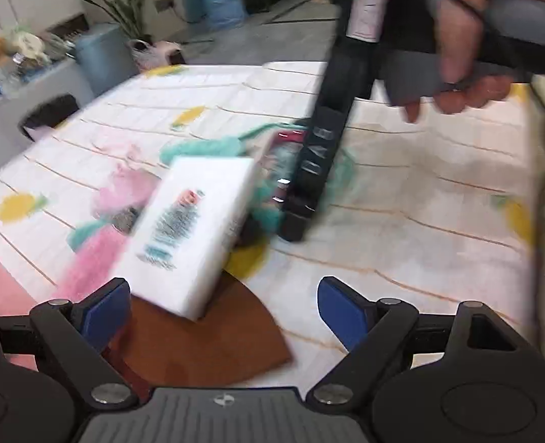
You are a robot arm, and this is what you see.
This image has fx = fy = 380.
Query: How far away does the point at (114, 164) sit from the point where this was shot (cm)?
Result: That's 33.9 cm.
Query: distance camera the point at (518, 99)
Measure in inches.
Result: That's 11.7 in.
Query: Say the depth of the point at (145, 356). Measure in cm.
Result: It's about 18.3 cm away.
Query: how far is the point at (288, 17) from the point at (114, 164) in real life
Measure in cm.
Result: I get 237.0 cm.
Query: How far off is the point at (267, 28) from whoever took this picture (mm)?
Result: The depth is 2172 mm.
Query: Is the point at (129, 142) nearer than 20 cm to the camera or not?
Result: nope
